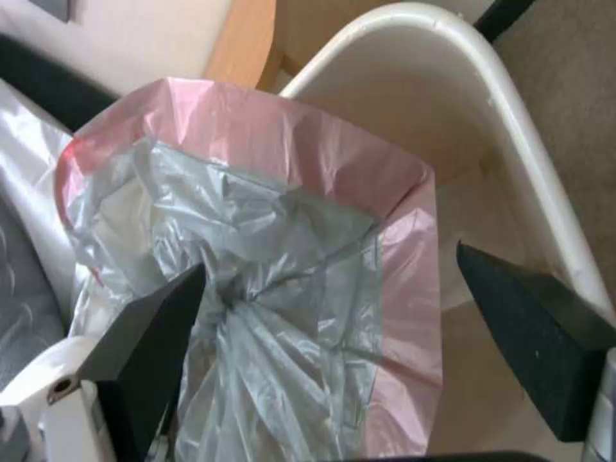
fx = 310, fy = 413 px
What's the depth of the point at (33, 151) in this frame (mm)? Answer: ~568 mm.
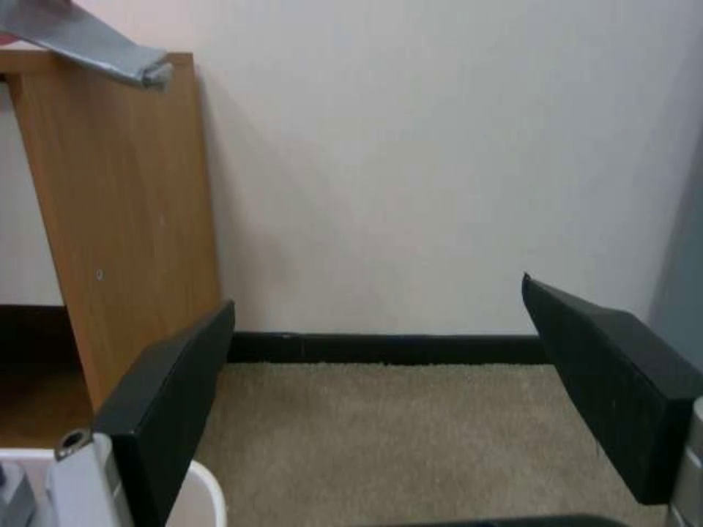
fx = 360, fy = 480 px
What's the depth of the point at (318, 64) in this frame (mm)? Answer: ~564 mm.
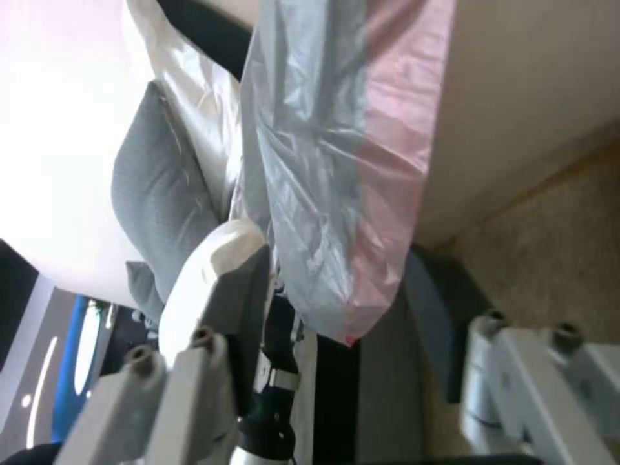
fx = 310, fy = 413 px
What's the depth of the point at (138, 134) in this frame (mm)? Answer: ~724 mm.
